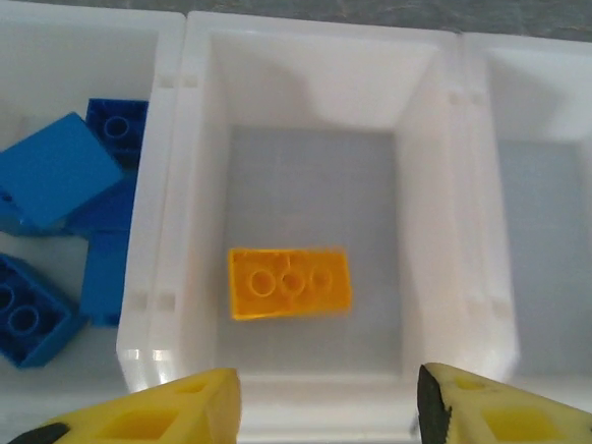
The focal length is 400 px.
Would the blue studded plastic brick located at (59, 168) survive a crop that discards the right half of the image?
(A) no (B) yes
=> B
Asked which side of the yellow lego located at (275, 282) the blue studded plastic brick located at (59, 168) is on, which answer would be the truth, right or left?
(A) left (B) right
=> A
